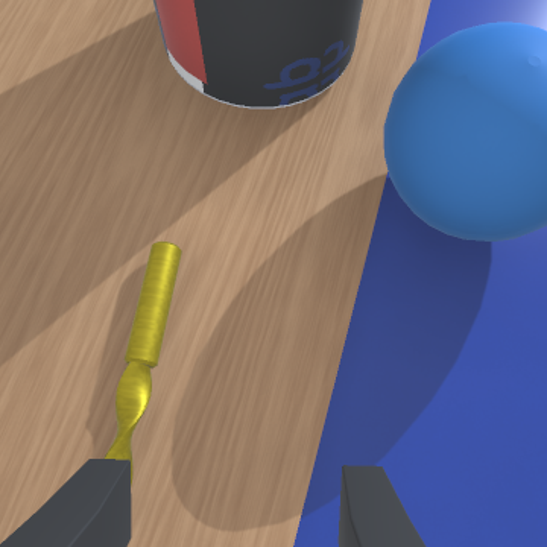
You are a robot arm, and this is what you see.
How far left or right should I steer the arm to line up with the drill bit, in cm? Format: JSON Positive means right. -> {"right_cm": -2.8}
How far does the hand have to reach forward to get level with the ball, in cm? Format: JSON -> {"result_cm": 2.9}
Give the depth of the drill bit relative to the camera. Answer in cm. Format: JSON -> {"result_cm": 14.4}
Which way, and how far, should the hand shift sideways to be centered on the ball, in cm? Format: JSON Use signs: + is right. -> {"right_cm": 5.6}
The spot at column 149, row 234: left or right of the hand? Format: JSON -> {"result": "left"}
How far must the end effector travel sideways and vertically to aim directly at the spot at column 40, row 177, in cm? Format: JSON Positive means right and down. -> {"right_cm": -6.7, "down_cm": -6.1}
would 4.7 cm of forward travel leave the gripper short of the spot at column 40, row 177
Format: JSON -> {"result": true}
